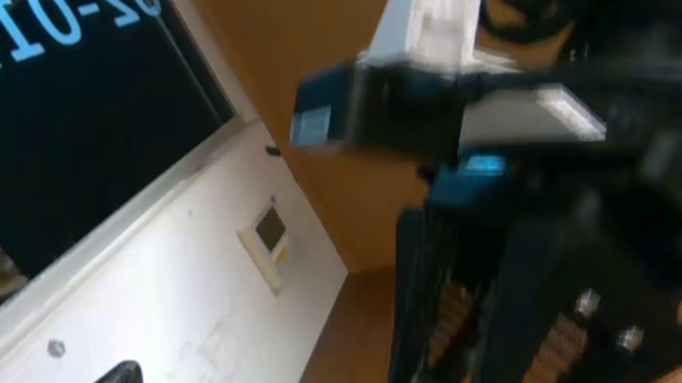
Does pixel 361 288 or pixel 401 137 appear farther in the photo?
pixel 361 288

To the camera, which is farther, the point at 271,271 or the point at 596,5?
the point at 271,271

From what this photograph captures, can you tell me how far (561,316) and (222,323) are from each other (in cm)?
60.7

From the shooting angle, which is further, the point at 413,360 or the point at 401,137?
the point at 413,360

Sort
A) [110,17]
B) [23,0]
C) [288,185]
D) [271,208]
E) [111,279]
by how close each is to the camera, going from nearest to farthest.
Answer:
1. [111,279]
2. [23,0]
3. [110,17]
4. [271,208]
5. [288,185]

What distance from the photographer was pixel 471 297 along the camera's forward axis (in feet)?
0.670

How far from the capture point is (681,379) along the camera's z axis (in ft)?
1.755

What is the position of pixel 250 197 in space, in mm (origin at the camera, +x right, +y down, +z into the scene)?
(-156, 11, 843)

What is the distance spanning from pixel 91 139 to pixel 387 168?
50.4 cm

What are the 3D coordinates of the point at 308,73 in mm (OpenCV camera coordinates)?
(-59, -206, 883)

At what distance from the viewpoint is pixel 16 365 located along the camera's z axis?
43.4 cm

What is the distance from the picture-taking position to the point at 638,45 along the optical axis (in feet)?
0.579

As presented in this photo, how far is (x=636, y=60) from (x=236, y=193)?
0.695m

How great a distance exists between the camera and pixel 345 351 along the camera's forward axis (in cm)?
82.2

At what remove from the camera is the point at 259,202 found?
86.0 cm

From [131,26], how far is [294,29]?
26.7 cm

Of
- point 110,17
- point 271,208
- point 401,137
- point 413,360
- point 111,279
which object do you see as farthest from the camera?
point 271,208

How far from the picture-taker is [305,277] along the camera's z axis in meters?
0.914

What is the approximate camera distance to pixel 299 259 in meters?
0.912

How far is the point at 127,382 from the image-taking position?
7.9cm

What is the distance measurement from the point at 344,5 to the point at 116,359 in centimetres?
61.6

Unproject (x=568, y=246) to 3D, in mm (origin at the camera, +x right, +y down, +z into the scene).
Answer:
(60, 15, 140)

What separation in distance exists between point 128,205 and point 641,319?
2.108 feet
